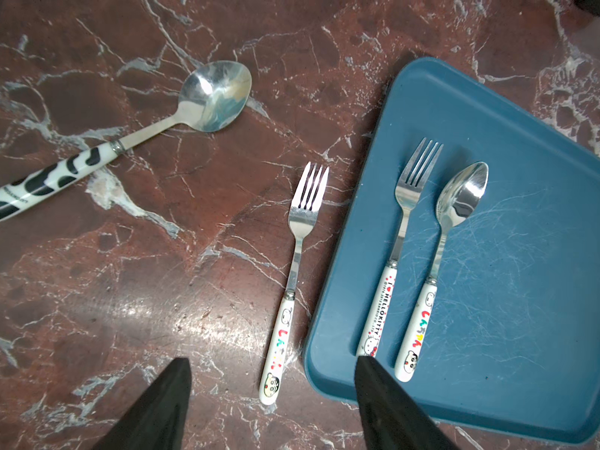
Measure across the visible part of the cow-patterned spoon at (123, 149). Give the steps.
Physical span ~ 16.8 cm
Opposite edges: (10, 217), (250, 74)
Span in the image = sqrt((250 - 10)**2 + (217 - 74)**2) = 279 px
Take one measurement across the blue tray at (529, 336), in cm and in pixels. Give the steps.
Physical span ~ 27.2 cm
Opposite edges: (443, 420), (542, 122)
Span in the image = sqrt((542 - 443)**2 + (420 - 122)**2) = 314 px
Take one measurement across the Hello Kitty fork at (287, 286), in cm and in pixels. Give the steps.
Physical span ~ 17.7 cm
Opposite edges: (261, 401), (315, 164)
Span in the image = sqrt((315 - 261)**2 + (401 - 164)**2) = 243 px
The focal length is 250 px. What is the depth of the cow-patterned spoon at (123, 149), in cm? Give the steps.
Distance = focal length * physical span / span in the image = 250 * 16.8 / 279 = 15.1 cm
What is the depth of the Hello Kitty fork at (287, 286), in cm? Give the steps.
Distance = focal length * physical span / span in the image = 250 * 17.7 / 243 = 18.2 cm
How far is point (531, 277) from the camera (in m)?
0.25
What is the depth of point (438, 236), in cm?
22.1
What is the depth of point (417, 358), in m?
0.22
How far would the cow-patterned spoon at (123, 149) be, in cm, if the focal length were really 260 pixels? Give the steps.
Distance = focal length * physical span / span in the image = 260 * 16.8 / 279 = 15.7 cm
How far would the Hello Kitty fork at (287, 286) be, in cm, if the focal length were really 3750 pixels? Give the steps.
Distance = focal length * physical span / span in the image = 3750 * 17.7 / 243 = 273.1 cm
